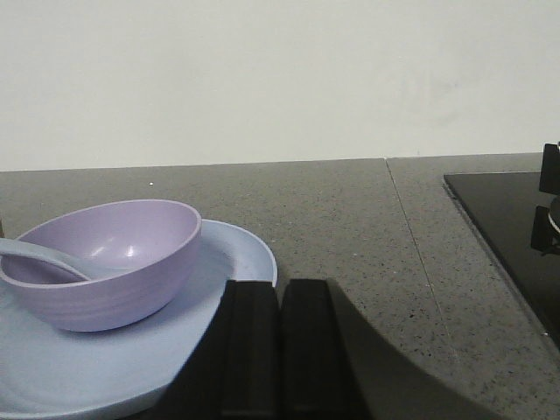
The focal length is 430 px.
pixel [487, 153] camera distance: 62.6 centimeters.
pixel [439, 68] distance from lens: 59.9 centimeters.
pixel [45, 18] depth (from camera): 63.5 centimeters.
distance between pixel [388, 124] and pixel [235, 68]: 23.6 centimeters.
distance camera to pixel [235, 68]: 62.9 centimeters.
